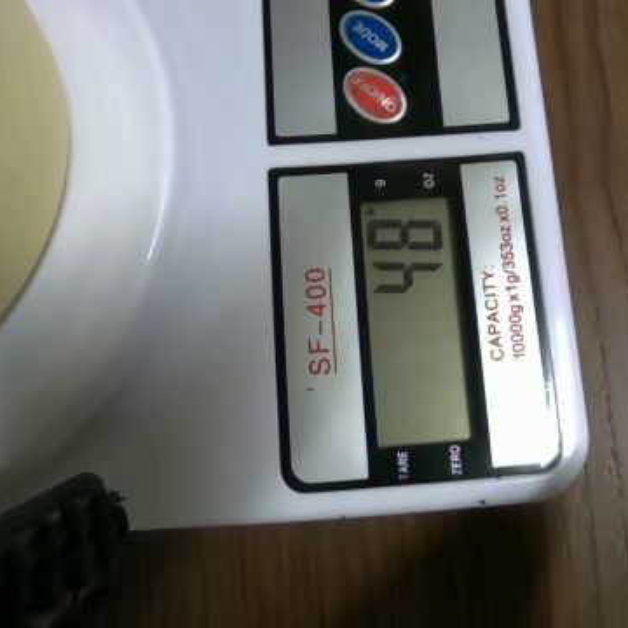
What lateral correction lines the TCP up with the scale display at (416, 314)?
0.6 centimeters to the right
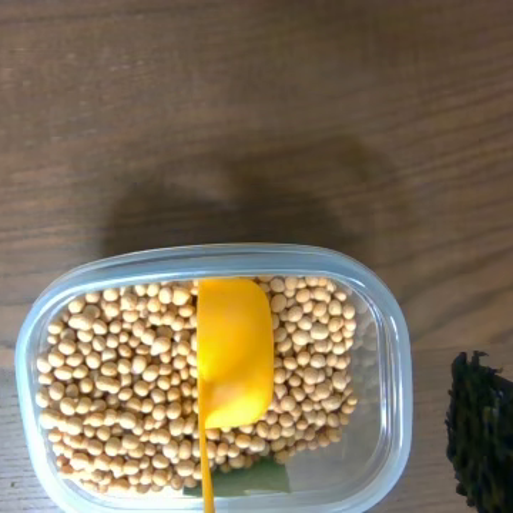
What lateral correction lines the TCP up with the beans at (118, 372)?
3.6 centimeters to the left
